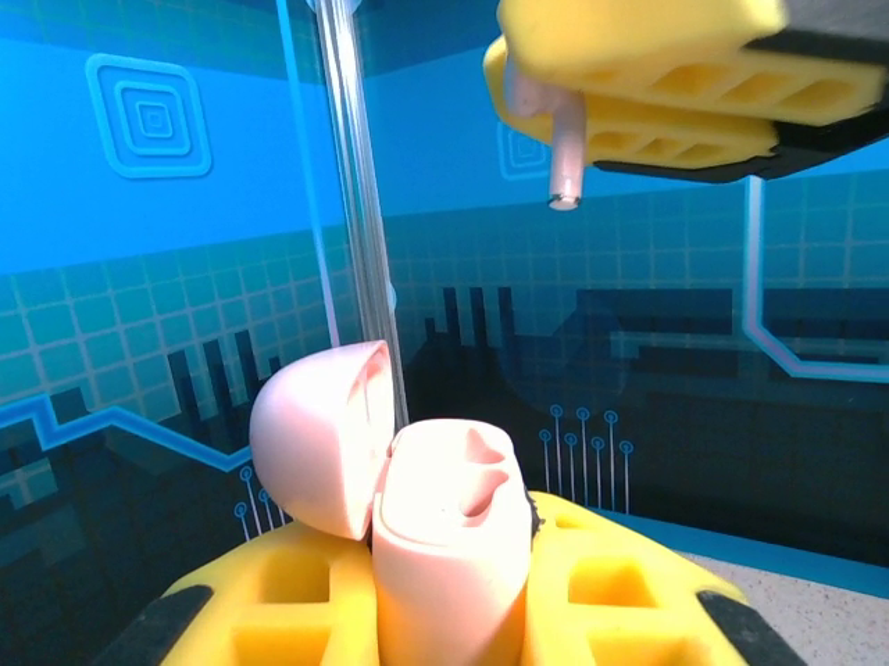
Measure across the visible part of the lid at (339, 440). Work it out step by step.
Real span ≈ 2.1 cm
Endpoints: (250, 440), (391, 440)
Span in the image = 391 - 250 = 141 px
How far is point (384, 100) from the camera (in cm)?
74.0
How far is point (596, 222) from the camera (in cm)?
63.4
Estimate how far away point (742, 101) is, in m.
0.094
